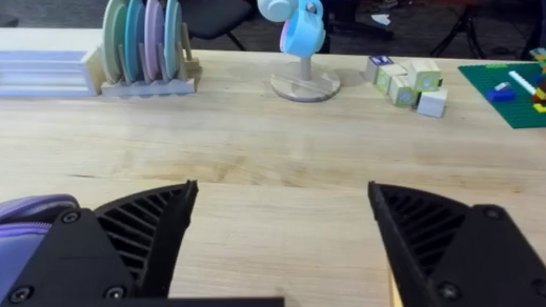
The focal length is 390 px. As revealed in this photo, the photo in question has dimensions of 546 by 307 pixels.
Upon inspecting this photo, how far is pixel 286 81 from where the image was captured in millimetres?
557

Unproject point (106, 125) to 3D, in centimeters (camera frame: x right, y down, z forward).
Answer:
(-21.0, -3.5, 48.9)

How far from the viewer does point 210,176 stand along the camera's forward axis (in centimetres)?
41.7

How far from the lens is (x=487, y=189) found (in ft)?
1.302

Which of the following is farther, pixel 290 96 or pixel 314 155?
pixel 290 96

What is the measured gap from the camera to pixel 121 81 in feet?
1.764

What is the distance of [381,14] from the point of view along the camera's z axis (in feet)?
10.491

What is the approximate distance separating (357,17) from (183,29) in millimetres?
2820

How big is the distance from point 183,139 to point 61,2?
343.3 centimetres

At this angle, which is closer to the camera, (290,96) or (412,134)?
(412,134)

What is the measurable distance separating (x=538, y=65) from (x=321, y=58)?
335 millimetres

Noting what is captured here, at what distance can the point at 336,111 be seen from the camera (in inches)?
20.04

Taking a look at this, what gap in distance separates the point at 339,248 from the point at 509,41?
305.4 centimetres

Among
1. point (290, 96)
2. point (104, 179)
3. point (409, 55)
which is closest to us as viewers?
point (104, 179)

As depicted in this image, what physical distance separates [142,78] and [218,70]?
117 mm

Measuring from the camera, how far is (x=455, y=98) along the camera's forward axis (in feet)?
1.755

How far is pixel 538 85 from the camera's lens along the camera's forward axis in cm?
53.2

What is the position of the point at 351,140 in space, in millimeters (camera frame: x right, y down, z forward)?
(95, -16, 463)

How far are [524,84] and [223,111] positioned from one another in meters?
0.428

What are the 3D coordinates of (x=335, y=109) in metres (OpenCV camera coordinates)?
(0.083, -0.058, 0.514)

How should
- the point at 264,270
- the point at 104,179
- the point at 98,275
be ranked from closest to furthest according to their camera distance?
the point at 98,275 < the point at 264,270 < the point at 104,179

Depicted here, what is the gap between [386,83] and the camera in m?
0.532
